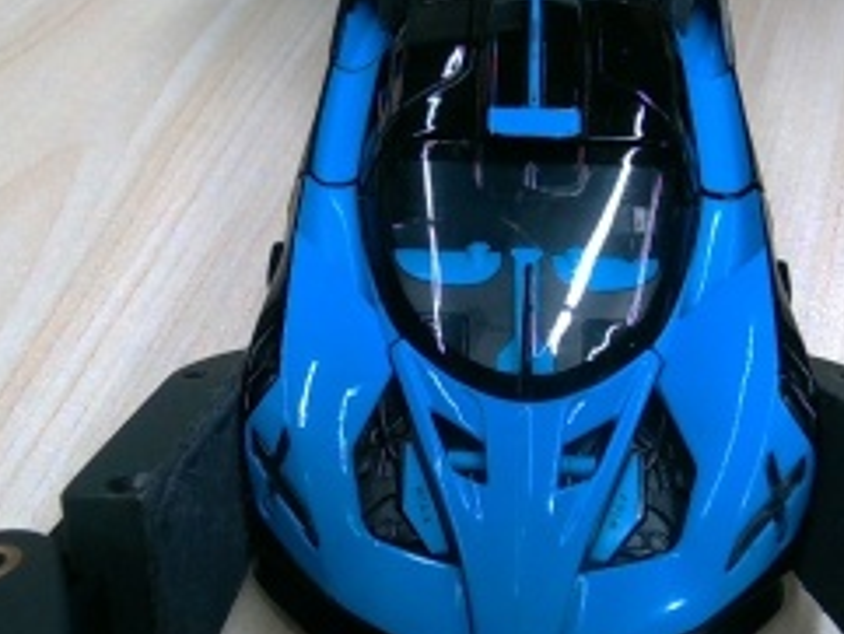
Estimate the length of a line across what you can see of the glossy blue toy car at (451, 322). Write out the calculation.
Real size ≈ 5.9 cm
Edges: (260, 322), (793, 322)
Apparent size = 793 - 260 = 533 px
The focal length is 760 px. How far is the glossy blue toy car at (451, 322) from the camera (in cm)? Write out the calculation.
Distance = focal length × real size / apparent size = 760 × 5.9 / 533 = 8.4 cm
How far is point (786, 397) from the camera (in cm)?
7.8
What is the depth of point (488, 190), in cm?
8.6
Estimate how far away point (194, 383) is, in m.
0.083
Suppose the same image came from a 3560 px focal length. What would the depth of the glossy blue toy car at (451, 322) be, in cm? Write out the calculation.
Distance = focal length × real size / apparent size = 3560 × 5.9 / 533 = 39.4 cm
